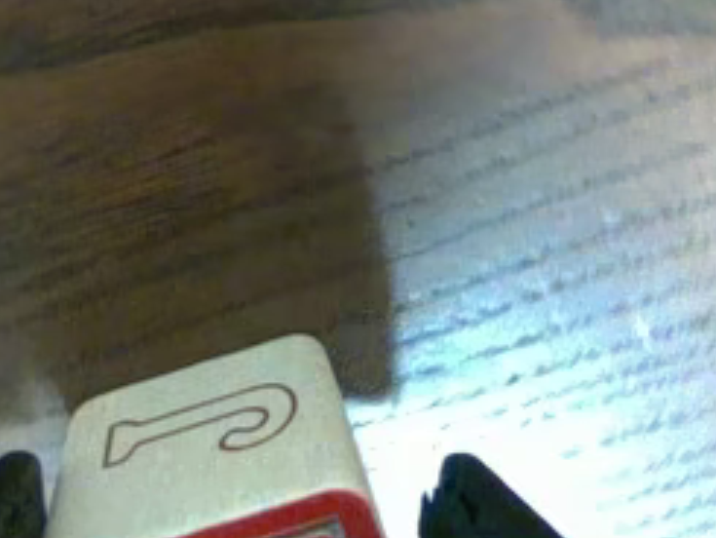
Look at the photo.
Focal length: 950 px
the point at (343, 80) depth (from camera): 9.8 cm
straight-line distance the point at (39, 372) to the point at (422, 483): 4.6 cm
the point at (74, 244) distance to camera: 9.9 cm
